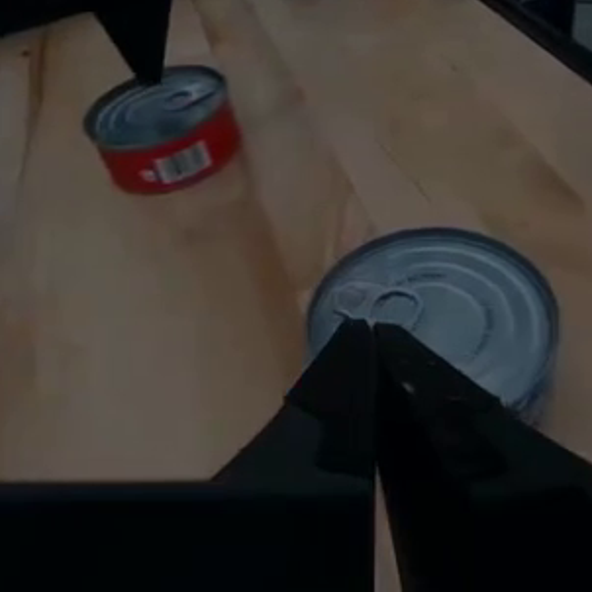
The red can sits 0.341 metres from the camera.
The real-world width of the red can is close to 0.073 metres.
